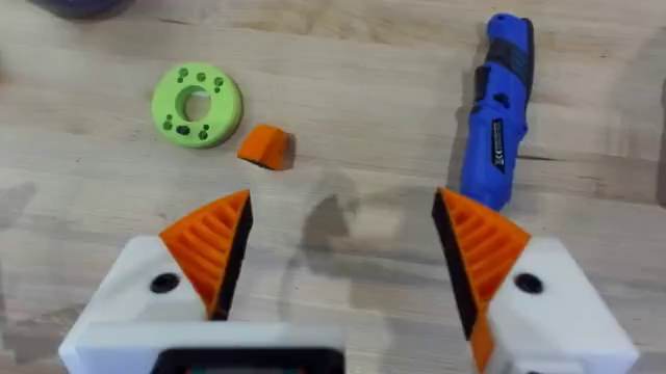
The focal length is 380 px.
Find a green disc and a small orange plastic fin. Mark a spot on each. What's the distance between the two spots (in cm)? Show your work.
Green disc: at (193, 78), depth ≈ 39.0 cm
Small orange plastic fin: at (262, 150), depth ≈ 32.4 cm
Difference across the image ≈ 11.6 cm
Depth difference = 39.0 − 32.4 = 6.6 cm
Total distance = √(difference across the image² + depth difference²) = √(11.6² + 6.6²) = 13.3 cm
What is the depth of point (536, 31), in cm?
39.9
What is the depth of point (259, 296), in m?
0.393
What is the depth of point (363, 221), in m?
0.394
